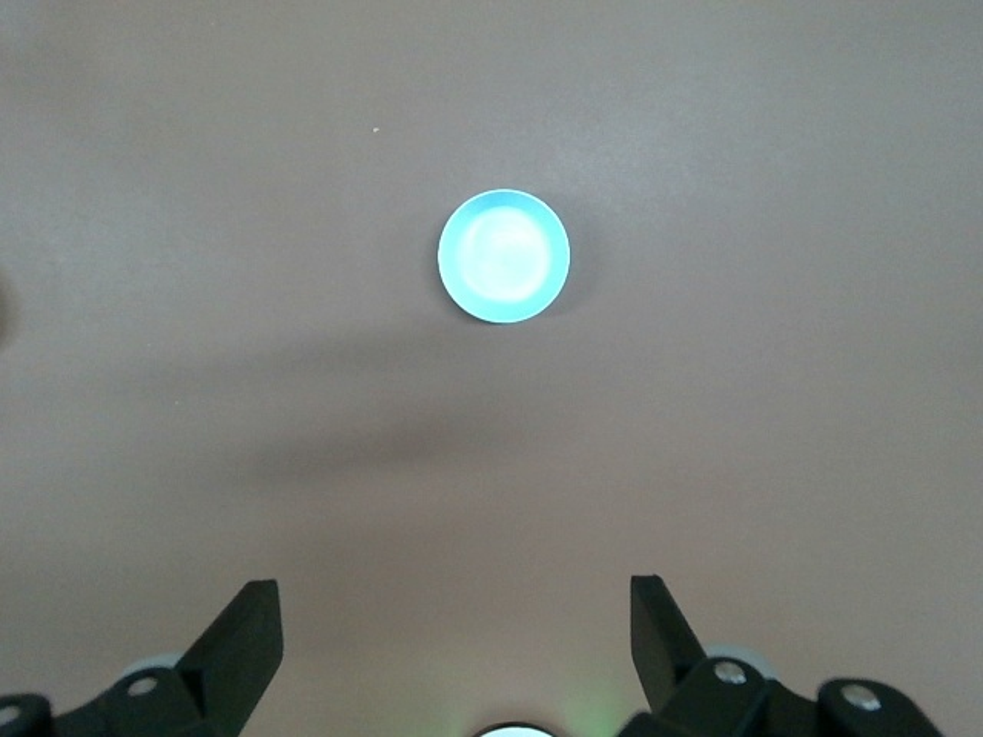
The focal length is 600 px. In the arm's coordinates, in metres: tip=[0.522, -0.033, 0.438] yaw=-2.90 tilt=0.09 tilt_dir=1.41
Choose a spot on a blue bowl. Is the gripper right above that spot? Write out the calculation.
Blue bowl: at (504, 258)
Going straight down, the gripper lands at: (496, 340)
Error right in the picture ≈ 0.009 m
Error up in the picture ≈ 0.082 m
Picture right, in the arm's axes = (cos(yaw), sin(yaw)) = (cos(-2.90), sin(-2.90)) = (-0.971, -0.239)
Picture up, in the arm's axes = (-sin(yaw), cos(yaw)) = (0.239, -0.971)
Move = error right × picture right + error up × picture up = 0.009 × (-0.971, -0.239) + 0.082 × (0.239, -0.971) = (0.011, -0.082) m
New position = tip + move = (0.522, -0.033) + (0.011, -0.082) = (0.533, -0.115) m
Distance to move = √(0.011² + (-0.082)²) = 0.083 m
Lined up (within 0.02 m)? 0.083 ≥ 0.02, so no
